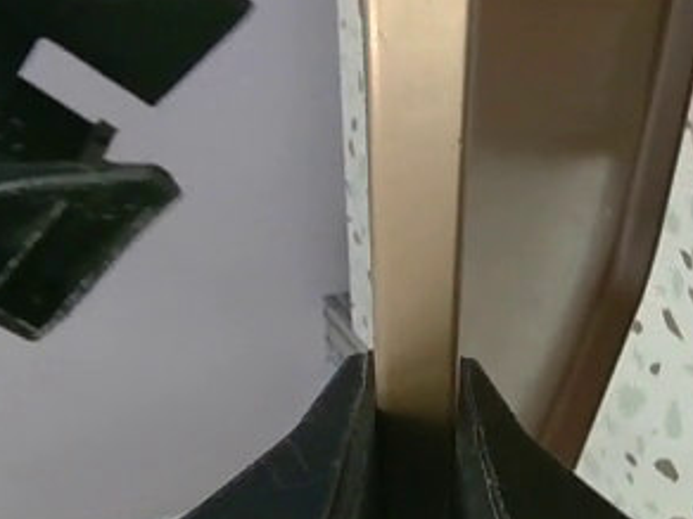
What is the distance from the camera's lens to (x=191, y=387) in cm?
96.9

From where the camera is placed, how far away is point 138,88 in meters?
0.385

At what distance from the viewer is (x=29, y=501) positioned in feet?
3.122

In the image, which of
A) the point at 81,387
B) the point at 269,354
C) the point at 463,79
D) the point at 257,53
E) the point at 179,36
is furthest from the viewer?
the point at 269,354

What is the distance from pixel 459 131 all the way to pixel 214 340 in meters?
0.888

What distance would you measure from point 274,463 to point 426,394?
0.020m

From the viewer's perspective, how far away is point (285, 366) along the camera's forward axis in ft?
3.284

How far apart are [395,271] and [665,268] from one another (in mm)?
374

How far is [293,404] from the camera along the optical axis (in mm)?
1023

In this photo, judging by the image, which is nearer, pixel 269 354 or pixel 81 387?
pixel 81 387

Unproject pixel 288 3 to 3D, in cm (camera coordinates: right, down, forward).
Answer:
(-5.2, -23.3, 85.5)

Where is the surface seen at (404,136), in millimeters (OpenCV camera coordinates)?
(6, -12, 89)

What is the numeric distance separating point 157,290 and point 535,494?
33.63 inches

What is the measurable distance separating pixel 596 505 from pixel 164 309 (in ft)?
2.877

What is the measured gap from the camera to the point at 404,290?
10.1cm

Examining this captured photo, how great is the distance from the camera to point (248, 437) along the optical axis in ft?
3.340

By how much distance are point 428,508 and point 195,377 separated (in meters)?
0.874

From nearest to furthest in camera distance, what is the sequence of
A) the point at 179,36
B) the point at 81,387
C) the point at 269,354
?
the point at 179,36 → the point at 81,387 → the point at 269,354

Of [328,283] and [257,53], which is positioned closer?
[257,53]

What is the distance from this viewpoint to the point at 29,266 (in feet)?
1.039

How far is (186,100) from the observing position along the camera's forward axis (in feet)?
2.808

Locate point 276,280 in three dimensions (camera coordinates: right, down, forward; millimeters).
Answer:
(-70, 22, 958)

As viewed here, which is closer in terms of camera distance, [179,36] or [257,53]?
[179,36]
